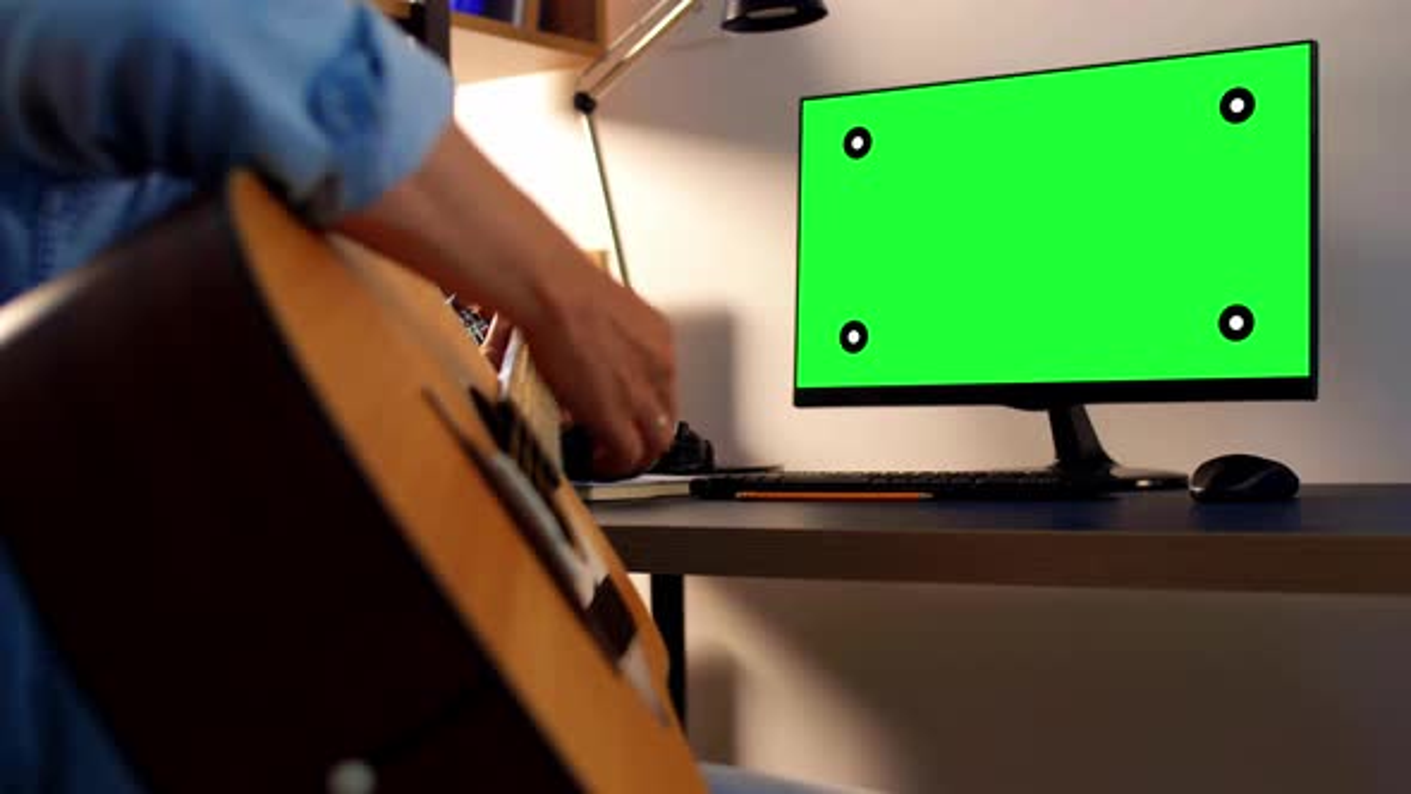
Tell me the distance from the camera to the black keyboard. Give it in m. Around 2.23 m.
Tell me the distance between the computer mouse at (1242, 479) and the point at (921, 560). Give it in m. Looks like 0.41 m.
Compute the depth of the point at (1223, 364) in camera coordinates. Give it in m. About 2.34 m from the camera.
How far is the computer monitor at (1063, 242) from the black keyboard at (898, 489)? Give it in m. Roughly 0.37 m.
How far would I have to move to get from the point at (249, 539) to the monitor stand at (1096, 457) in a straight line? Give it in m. That's roughly 1.29 m.
